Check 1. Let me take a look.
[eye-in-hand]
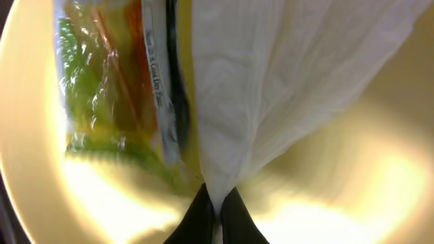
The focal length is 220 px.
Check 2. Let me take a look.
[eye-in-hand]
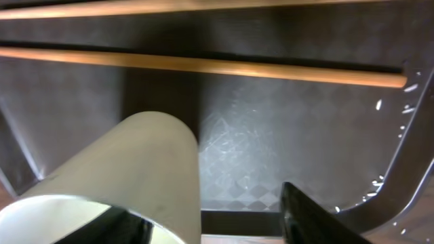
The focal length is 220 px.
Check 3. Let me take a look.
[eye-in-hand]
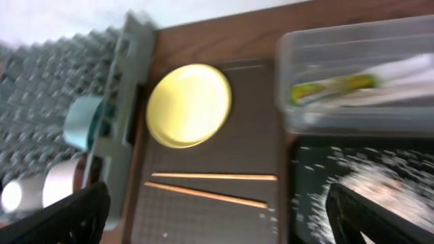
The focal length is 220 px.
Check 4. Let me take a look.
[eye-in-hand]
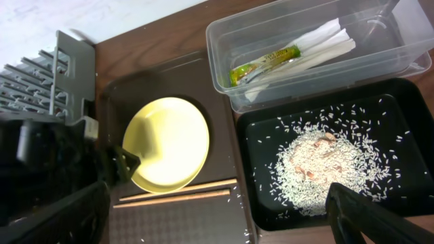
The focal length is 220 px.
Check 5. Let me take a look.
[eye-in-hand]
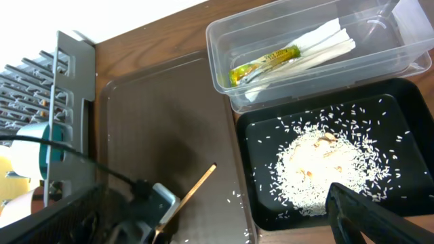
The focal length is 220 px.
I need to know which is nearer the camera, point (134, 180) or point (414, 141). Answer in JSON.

{"result": "point (414, 141)"}

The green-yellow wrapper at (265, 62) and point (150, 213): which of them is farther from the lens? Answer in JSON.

{"result": "green-yellow wrapper at (265, 62)"}

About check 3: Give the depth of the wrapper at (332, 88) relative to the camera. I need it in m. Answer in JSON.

{"result_m": 0.364}

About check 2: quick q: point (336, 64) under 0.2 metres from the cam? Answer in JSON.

{"result": true}

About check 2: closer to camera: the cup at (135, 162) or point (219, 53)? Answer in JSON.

{"result": "cup at (135, 162)"}

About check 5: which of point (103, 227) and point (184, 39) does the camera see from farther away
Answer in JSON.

{"result": "point (184, 39)"}

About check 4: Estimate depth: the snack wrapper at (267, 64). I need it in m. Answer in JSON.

{"result_m": 0.396}

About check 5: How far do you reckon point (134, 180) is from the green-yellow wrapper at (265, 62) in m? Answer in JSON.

{"result_m": 0.341}

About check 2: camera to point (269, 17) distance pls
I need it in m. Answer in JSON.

{"result_m": 0.117}

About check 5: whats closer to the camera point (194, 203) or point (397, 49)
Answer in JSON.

{"result": "point (397, 49)"}

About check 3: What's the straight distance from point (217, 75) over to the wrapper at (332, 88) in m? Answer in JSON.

{"result_m": 0.219}

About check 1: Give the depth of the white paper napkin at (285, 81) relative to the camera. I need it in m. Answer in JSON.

{"result_m": 0.101}

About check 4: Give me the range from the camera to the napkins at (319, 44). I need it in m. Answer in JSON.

{"result_m": 0.390}

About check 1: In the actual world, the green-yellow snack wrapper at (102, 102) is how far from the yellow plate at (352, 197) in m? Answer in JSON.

{"result_m": 0.119}

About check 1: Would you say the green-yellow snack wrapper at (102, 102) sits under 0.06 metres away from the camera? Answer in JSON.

{"result": false}

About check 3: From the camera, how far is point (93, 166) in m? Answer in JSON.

{"result_m": 0.400}

